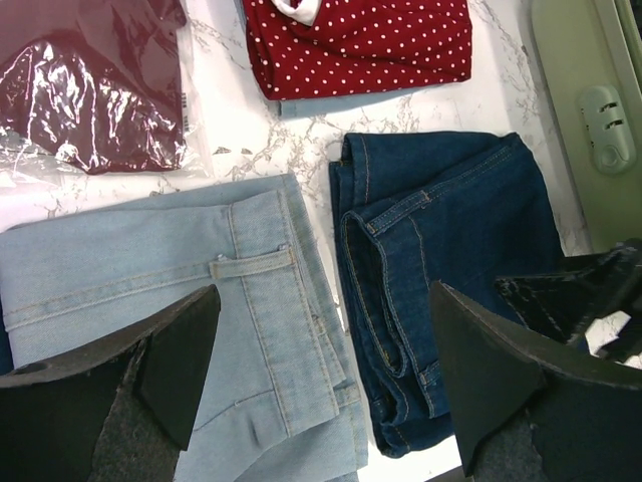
sensor-to-point <322, 150> distance	0.349 m
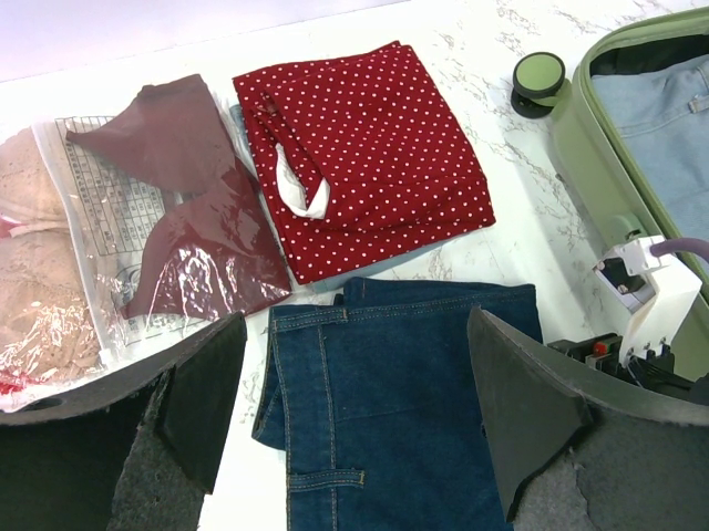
sensor-to-point <48, 485> distance	0.057 m
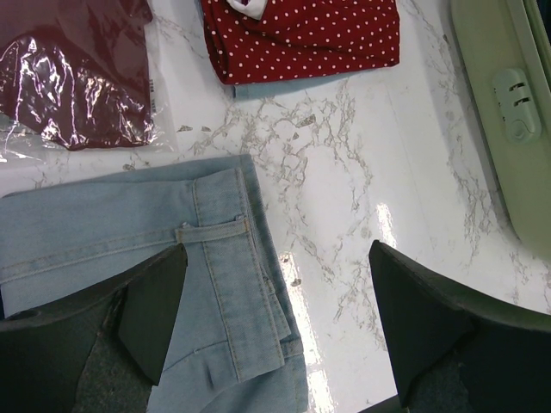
sensor-to-point <334, 17> distance	0.324 m
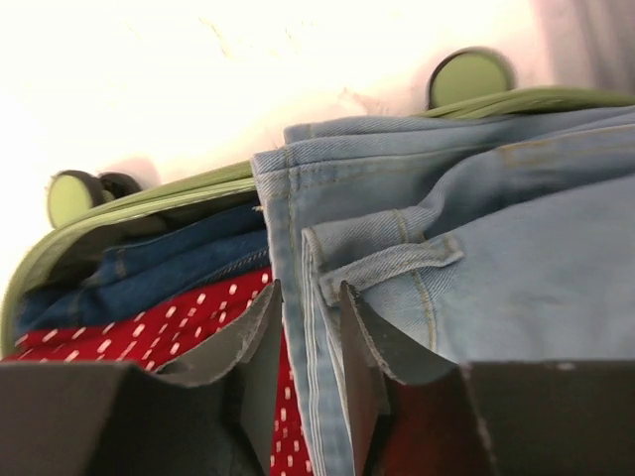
sensor-to-point <417, 348> distance	0.086 m
